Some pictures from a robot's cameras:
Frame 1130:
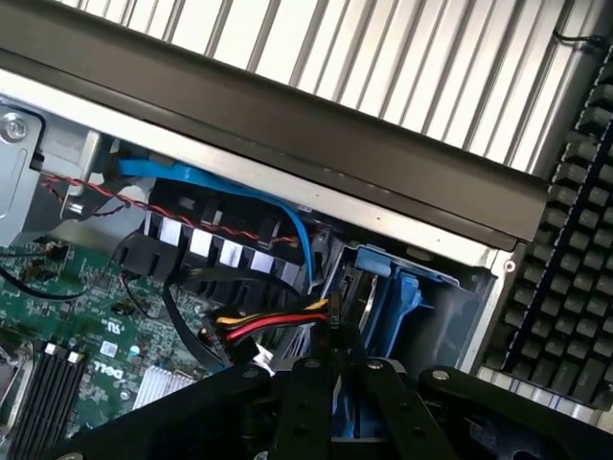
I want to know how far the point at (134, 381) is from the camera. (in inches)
12.9 inches
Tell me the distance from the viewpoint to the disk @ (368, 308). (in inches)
7.5 inches
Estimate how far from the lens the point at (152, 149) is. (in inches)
6.5 inches
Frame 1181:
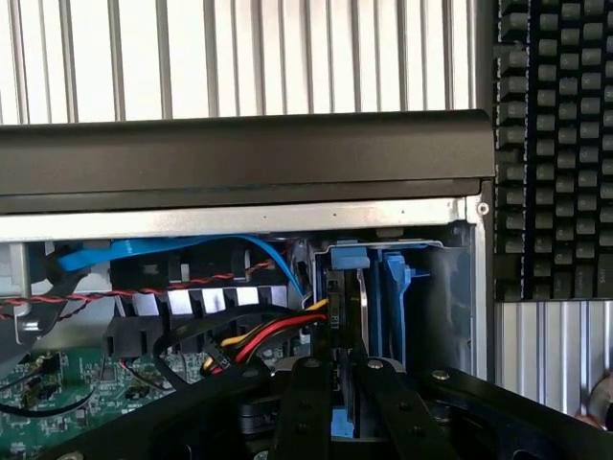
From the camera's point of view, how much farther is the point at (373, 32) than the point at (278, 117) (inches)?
6.5 inches
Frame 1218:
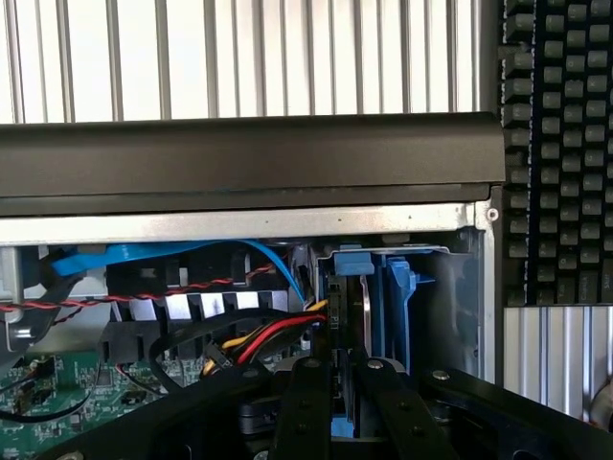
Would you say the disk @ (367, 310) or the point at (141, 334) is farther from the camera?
The point at (141, 334)
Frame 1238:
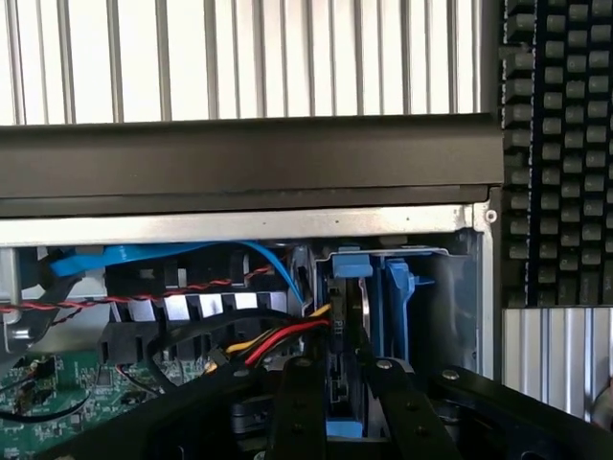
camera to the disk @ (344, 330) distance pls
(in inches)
6.5 inches
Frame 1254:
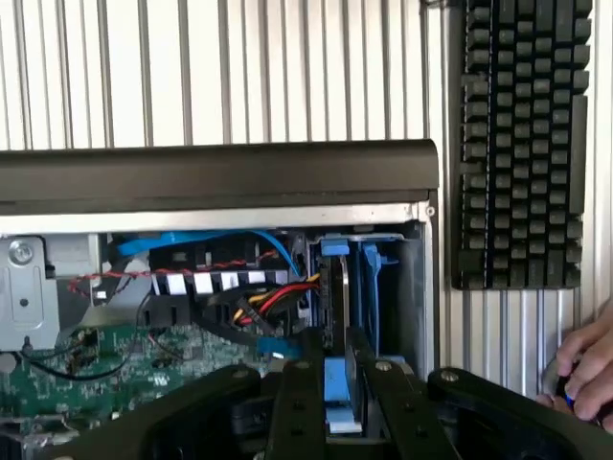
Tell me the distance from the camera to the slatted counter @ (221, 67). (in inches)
15.0 inches
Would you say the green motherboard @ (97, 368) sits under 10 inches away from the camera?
Nope
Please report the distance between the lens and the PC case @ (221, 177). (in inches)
8.3 inches
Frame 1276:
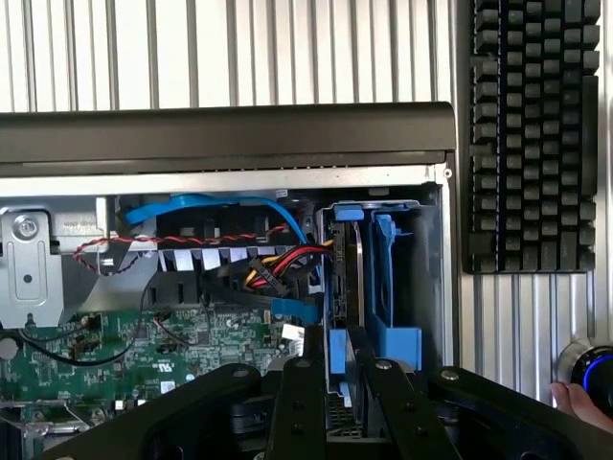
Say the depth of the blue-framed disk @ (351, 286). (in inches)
9.1 inches
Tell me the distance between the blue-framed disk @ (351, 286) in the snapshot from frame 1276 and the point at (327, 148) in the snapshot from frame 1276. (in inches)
3.3 inches
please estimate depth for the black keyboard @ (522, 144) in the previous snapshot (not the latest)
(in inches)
14.1 inches
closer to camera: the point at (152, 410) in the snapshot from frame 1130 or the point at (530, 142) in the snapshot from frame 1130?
The point at (152, 410) in the snapshot from frame 1130
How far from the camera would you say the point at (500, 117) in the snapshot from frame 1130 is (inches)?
13.2 inches
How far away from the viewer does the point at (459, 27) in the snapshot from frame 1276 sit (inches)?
15.0 inches
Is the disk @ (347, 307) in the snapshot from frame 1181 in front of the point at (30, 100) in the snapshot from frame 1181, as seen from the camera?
Yep
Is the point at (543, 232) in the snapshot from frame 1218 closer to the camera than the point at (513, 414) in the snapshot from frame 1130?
Nope
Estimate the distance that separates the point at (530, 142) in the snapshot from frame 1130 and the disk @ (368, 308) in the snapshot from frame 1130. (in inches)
10.0 inches
